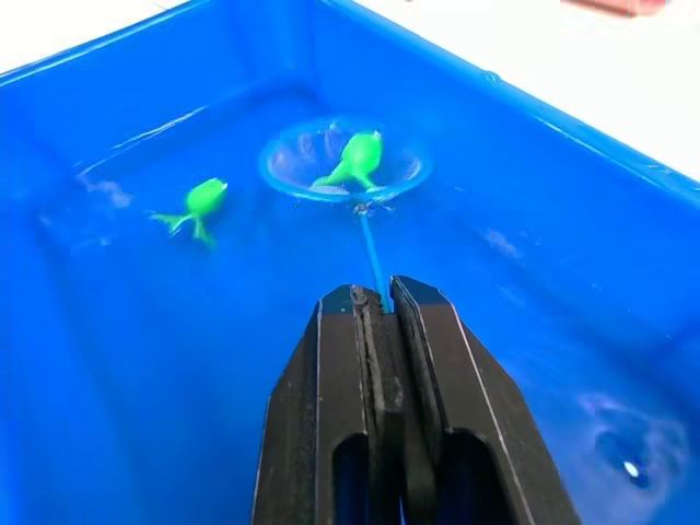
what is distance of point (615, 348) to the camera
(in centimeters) 14.3
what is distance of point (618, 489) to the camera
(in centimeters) 12.2
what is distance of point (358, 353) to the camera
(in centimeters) 6.5
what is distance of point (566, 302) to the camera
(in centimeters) 15.4
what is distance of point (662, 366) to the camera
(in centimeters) 13.6
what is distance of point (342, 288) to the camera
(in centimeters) 8.1
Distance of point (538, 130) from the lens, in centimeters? 13.4
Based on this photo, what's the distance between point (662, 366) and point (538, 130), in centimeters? 8.6
